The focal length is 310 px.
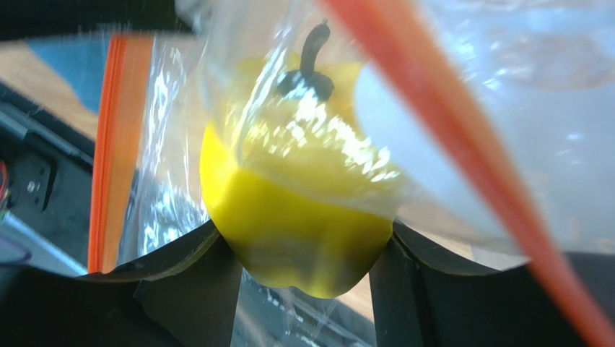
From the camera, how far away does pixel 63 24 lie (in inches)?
3.40

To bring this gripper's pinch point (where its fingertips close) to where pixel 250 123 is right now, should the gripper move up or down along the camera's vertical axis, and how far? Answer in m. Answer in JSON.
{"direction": "up", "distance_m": 0.031}

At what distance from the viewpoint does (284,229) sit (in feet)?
0.309

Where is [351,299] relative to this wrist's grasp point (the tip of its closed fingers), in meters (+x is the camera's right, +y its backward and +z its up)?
(0.043, -0.131, -0.098)

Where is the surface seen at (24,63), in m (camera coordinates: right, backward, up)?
(-0.294, -0.324, 0.113)

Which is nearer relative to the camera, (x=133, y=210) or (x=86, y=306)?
(x=86, y=306)

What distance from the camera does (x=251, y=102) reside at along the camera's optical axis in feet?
0.291

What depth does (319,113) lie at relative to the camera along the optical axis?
0.085 metres

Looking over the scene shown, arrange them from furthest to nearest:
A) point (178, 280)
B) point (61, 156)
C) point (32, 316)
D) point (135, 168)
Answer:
point (61, 156)
point (135, 168)
point (178, 280)
point (32, 316)

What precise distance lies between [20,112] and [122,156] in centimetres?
15.8

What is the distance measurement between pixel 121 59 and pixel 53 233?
0.854 ft

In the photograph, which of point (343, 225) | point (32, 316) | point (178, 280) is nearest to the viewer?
point (32, 316)

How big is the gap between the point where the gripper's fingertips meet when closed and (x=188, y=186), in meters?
0.189

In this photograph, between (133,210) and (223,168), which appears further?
(133,210)

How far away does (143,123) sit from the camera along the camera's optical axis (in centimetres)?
29.7

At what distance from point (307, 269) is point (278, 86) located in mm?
60

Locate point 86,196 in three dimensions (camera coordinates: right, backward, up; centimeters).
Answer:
(-23.8, -33.8, -2.8)

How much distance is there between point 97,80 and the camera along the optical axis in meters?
0.226

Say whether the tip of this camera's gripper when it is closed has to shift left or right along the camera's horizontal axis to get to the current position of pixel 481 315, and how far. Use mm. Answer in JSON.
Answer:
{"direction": "right", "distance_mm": 30}

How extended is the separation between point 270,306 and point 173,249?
0.242 m

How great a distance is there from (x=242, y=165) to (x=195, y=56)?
21.7cm

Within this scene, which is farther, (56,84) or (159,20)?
(56,84)

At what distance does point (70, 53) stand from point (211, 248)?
206 mm

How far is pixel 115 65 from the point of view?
0.231 metres

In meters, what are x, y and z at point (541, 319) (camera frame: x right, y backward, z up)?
(0.030, -0.039, -0.019)

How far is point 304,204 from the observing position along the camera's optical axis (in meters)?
0.088

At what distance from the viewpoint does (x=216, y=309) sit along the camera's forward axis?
97mm
